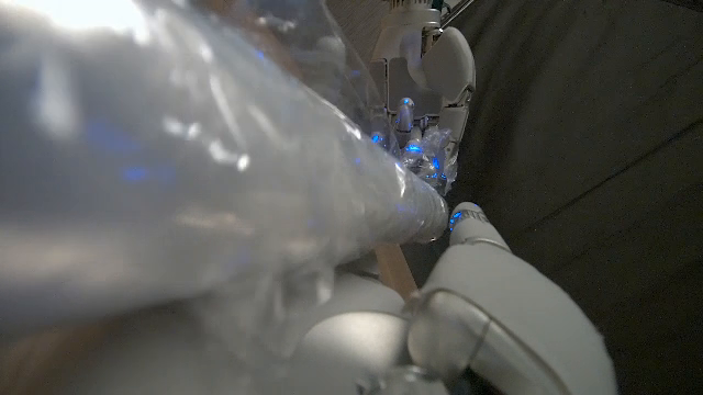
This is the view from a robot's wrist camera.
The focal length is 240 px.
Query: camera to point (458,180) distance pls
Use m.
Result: Somewhere near 0.70 m.
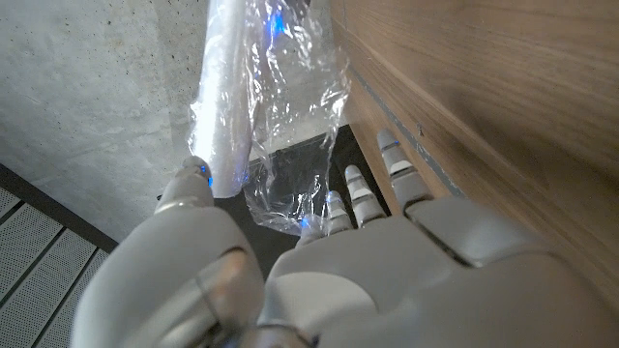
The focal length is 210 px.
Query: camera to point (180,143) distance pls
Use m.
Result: Somewhere near 0.99 m.
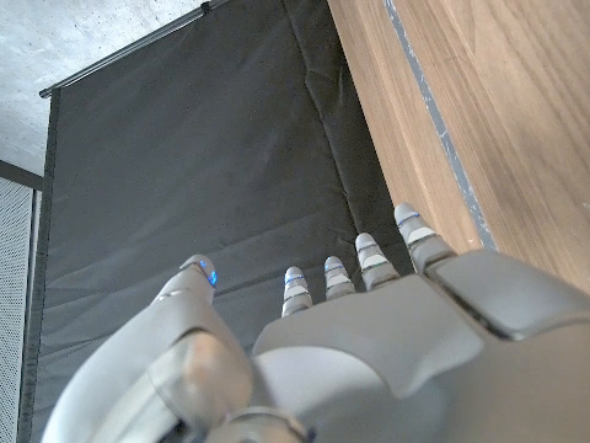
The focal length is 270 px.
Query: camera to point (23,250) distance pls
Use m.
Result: Somewhere near 1.26 m.
